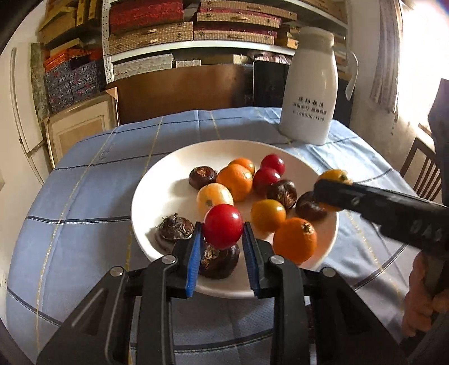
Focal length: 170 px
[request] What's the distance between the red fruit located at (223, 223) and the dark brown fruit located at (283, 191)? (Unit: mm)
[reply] 111
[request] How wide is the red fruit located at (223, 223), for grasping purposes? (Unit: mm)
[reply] 28
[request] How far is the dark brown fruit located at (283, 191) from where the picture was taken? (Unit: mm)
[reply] 193
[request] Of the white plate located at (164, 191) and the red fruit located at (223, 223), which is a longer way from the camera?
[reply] white plate
